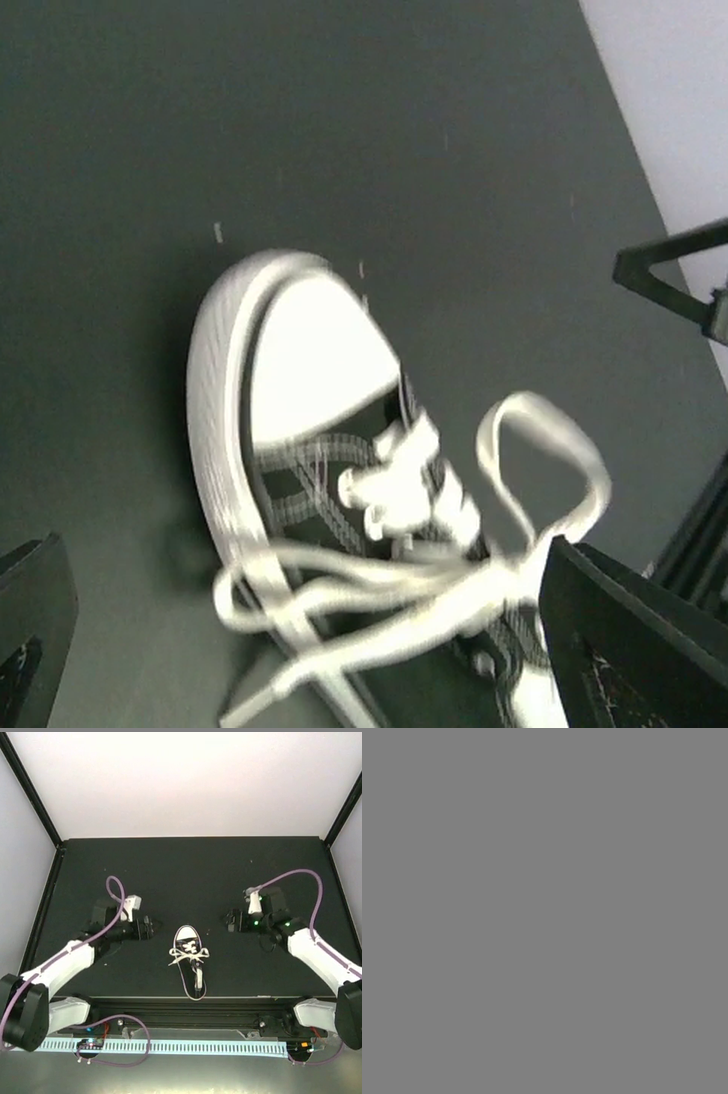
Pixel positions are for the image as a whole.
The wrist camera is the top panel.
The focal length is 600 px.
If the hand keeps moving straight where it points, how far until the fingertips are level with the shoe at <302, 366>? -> About 3.9 inches
